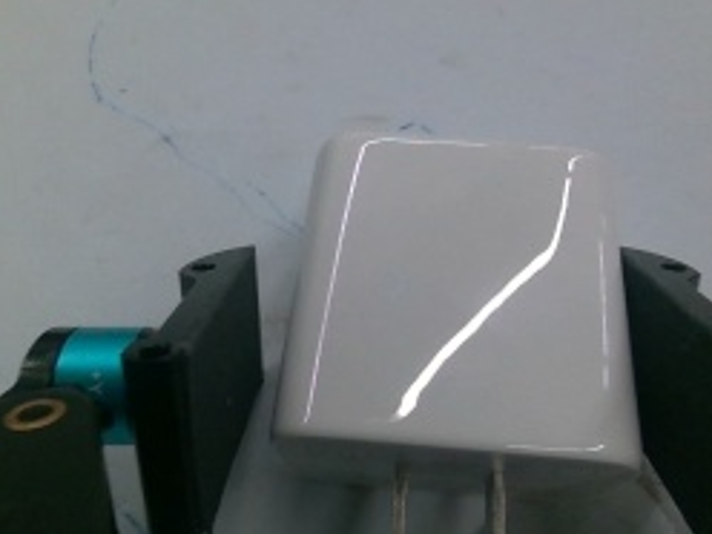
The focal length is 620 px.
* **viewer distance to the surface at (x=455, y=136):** 12.6 cm
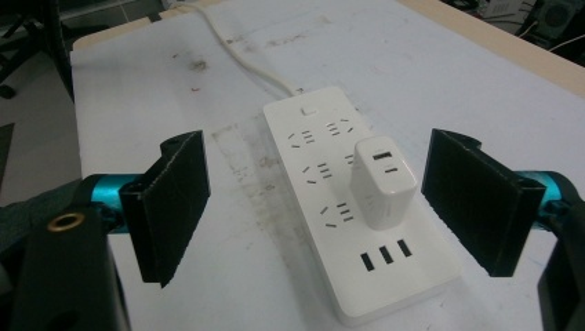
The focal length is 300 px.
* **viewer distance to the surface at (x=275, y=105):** 30.4 cm
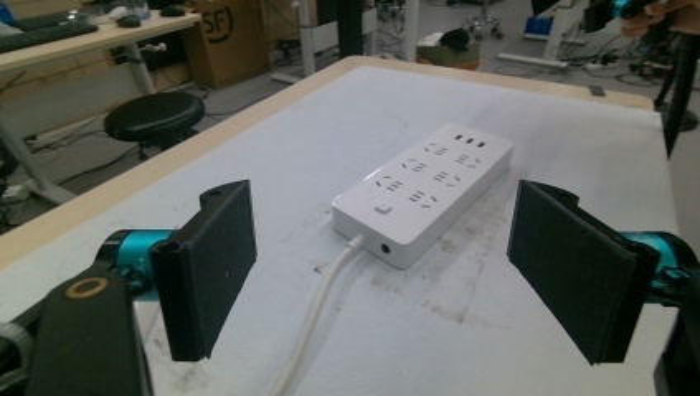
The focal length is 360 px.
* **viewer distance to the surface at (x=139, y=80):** 182.9 cm
